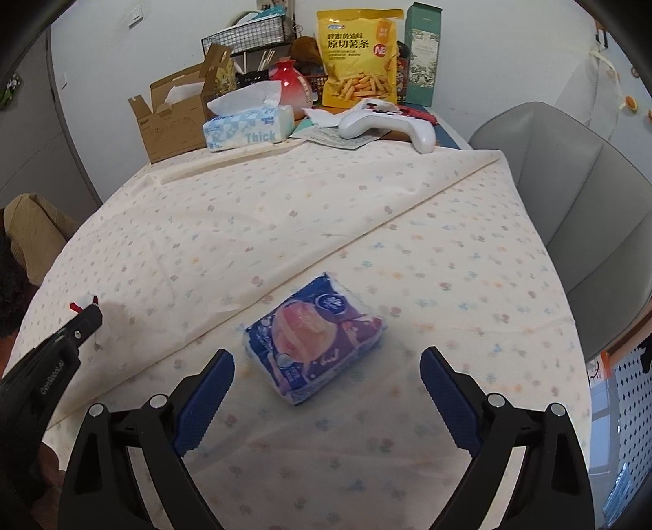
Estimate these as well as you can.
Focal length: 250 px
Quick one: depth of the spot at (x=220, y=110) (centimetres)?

31.9 centimetres, roughly.

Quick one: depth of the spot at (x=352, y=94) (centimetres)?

48.0 centimetres, roughly.

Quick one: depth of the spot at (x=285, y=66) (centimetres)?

37.0 centimetres, roughly.

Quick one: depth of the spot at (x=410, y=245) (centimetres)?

20.2 centimetres, roughly.

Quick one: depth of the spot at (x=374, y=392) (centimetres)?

13.1 centimetres, roughly.

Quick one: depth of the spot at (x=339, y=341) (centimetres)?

13.1 centimetres, roughly.

